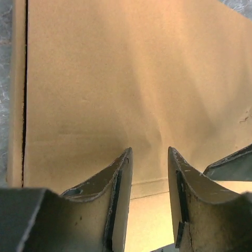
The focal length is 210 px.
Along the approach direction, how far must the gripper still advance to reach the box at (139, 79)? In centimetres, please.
5.3 centimetres

